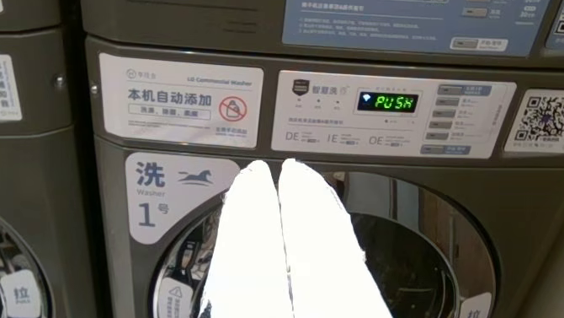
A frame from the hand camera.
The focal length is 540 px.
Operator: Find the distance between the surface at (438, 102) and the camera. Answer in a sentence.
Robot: From the lens, the surface at (438, 102) is about 0.648m away.
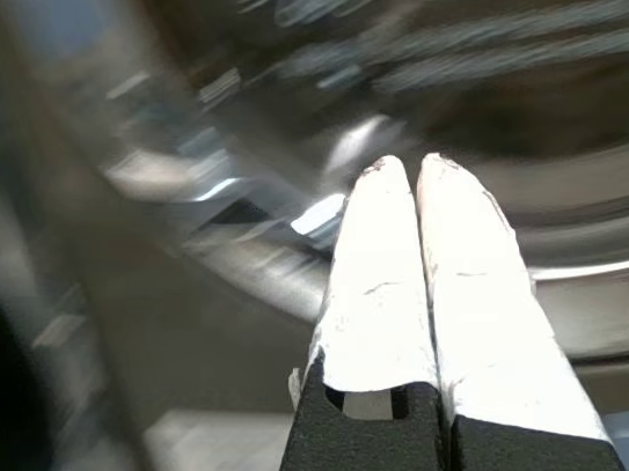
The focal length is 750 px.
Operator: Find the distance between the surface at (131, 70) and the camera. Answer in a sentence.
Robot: From the lens, the surface at (131, 70) is about 0.381m away.
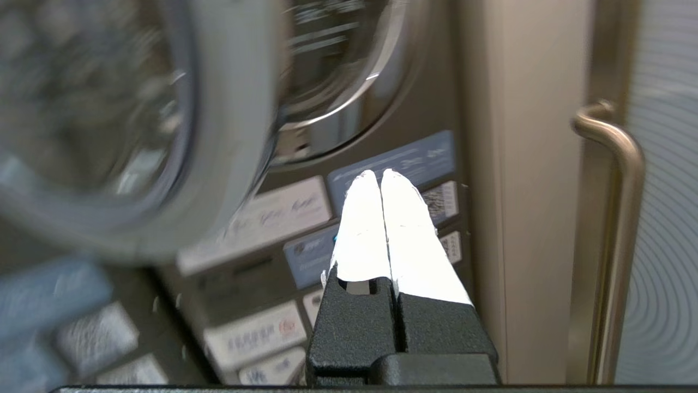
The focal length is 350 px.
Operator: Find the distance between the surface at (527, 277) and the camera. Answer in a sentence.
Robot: From the lens, the surface at (527, 277) is about 0.943m away.
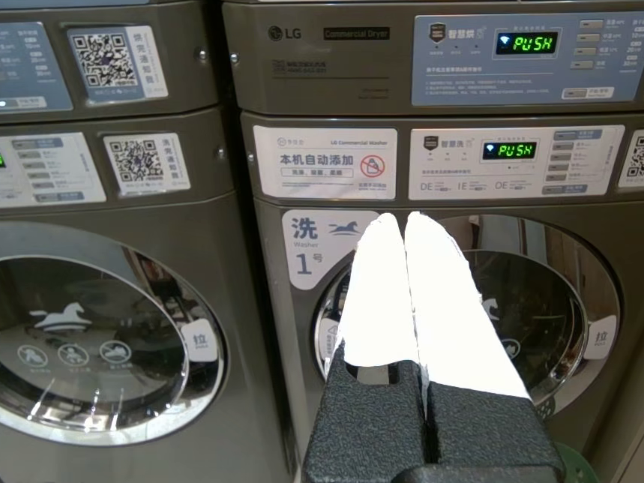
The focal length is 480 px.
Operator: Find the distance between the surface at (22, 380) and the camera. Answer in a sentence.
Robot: From the lens, the surface at (22, 380) is about 0.933m away.
